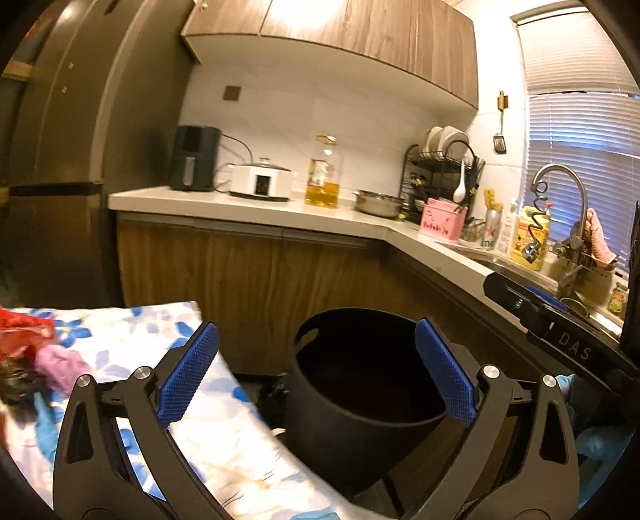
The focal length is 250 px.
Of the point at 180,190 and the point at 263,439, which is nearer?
the point at 263,439

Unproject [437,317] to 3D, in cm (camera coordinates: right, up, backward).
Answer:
(29.3, -15.2, -53.3)

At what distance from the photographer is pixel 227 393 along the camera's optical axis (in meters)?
0.254

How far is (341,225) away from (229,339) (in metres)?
0.585

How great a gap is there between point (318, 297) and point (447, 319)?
0.469 metres

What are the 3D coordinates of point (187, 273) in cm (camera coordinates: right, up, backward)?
(-43.8, -6.2, -73.9)

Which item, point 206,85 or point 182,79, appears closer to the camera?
point 182,79

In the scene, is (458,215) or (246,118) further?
(246,118)

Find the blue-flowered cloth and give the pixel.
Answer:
(240,440)

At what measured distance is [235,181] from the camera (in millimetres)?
946

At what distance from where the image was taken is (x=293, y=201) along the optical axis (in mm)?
1094

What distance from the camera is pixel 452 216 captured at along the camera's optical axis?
0.726 metres

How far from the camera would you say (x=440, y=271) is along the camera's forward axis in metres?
0.509

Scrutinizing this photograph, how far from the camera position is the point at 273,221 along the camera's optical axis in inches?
29.00

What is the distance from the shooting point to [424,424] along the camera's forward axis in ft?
0.535

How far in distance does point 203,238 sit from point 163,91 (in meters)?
0.741

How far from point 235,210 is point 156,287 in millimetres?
416

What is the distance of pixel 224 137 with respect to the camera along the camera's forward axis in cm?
110.6
